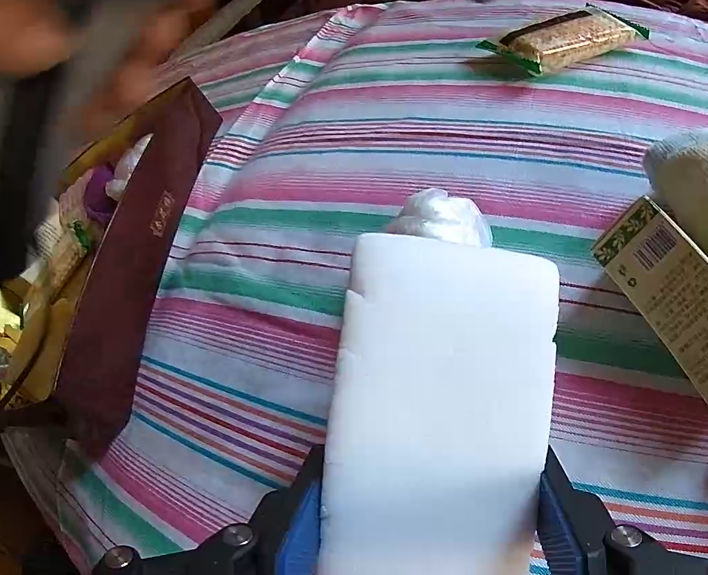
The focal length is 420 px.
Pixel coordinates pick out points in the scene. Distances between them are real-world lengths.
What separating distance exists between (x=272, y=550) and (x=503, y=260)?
0.288ft

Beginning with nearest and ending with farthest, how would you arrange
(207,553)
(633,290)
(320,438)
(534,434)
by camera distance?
(207,553)
(534,434)
(633,290)
(320,438)

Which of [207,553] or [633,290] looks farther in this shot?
[633,290]

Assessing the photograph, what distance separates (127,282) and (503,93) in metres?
0.248

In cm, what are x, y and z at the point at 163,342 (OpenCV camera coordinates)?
(-10.9, 2.7, 22.1)

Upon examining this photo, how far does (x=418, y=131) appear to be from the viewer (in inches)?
9.14

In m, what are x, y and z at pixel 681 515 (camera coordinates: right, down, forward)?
(0.105, 0.073, 0.092)

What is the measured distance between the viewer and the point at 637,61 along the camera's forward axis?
0.688 ft

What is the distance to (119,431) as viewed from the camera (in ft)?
0.668

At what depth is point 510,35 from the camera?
0.232m

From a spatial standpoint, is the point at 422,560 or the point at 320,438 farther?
the point at 320,438

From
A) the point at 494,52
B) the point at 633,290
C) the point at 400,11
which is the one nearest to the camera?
the point at 633,290

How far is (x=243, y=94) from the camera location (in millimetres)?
357

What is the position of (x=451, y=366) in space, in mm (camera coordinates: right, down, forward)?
(23, 19, 99)

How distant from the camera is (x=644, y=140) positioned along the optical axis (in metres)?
0.176

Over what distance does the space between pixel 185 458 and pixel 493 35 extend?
34.0cm

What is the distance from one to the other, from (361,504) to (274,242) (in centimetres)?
15.8

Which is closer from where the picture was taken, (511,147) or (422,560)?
(422,560)

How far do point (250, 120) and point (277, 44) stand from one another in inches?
6.20

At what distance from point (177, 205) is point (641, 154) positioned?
0.288 metres

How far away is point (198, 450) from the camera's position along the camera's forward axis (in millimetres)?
175

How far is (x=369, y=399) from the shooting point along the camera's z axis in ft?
0.325

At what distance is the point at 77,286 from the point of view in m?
0.322
